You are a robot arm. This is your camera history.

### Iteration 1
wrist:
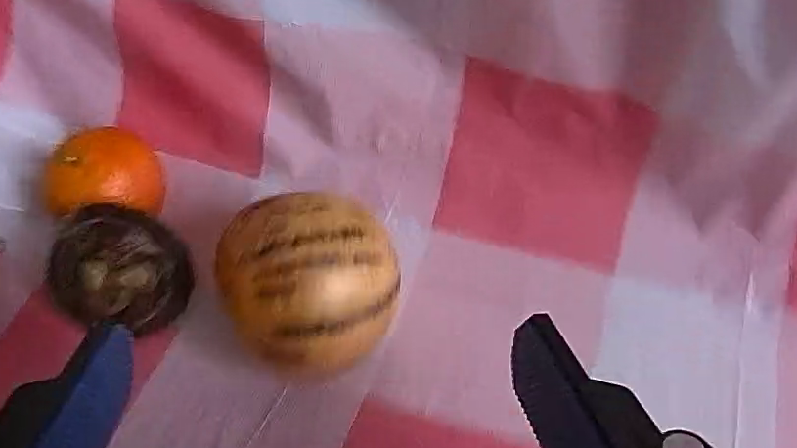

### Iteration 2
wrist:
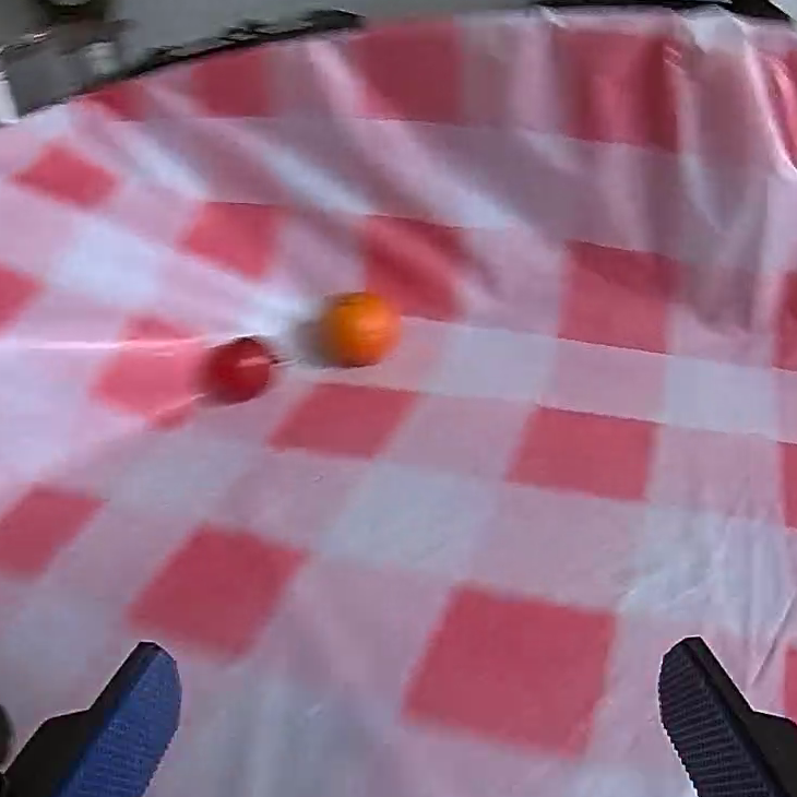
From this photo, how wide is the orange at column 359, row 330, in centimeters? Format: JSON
{"estimate_cm": 4.5}
